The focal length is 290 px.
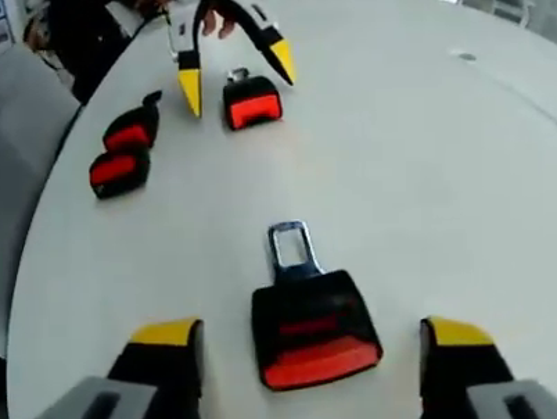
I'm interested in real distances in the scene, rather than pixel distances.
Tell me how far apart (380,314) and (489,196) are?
0.400 feet

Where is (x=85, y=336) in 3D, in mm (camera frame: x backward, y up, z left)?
(-143, -81, 122)

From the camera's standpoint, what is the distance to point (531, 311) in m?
0.112

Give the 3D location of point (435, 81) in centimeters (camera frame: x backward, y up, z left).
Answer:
(-29.3, 15.4, -18.9)

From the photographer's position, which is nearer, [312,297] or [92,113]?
[312,297]

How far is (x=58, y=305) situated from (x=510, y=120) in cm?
43.8

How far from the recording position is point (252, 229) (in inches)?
7.20

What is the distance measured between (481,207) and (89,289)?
0.897ft

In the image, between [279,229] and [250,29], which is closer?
[279,229]

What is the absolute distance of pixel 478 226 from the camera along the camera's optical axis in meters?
0.156

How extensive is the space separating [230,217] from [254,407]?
4.67 inches

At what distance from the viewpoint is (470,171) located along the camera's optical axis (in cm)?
18.8

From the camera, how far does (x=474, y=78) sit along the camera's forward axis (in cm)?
29.5

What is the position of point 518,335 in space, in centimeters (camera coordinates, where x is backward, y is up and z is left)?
(-10.6, -7.0, -12.6)

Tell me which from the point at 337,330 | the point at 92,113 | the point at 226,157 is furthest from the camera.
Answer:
the point at 92,113

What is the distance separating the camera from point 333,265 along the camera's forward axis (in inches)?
6.21

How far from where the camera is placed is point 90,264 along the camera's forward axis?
0.180 metres

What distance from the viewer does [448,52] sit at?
36.0 centimetres

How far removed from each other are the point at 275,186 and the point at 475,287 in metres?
0.146

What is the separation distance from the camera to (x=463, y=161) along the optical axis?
0.643 ft

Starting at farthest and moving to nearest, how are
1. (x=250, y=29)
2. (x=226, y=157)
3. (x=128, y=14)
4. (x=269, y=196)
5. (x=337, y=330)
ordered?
(x=128, y=14), (x=250, y=29), (x=226, y=157), (x=269, y=196), (x=337, y=330)

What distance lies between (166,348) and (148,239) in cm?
11.9

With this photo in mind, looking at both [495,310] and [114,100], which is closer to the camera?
[495,310]
